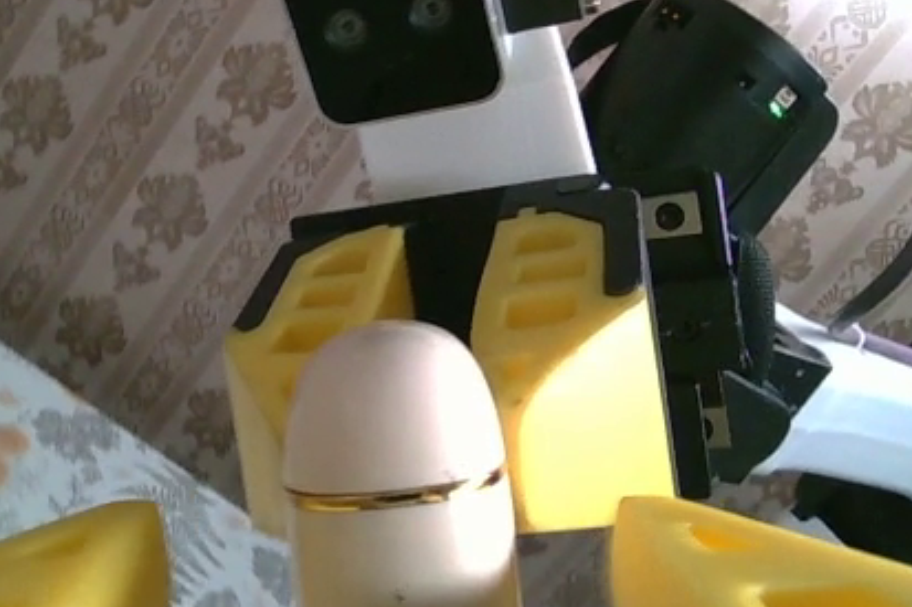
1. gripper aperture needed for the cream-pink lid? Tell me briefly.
roughly 2.1 cm
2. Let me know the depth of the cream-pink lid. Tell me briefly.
About 8.2 cm from the camera.
